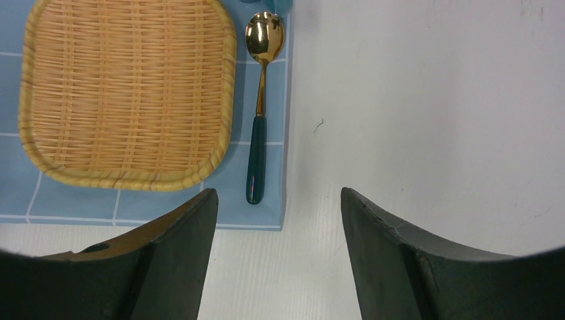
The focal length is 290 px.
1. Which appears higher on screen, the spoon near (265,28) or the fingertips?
The spoon near (265,28) is higher in the photo.
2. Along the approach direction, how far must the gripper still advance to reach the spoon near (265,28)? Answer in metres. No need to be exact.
Around 0.18 metres to go.
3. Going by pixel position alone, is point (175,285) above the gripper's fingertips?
No.
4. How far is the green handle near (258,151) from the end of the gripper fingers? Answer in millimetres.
The gap is 131 millimetres.
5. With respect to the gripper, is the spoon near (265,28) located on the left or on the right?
It's left for the spoon near (265,28).
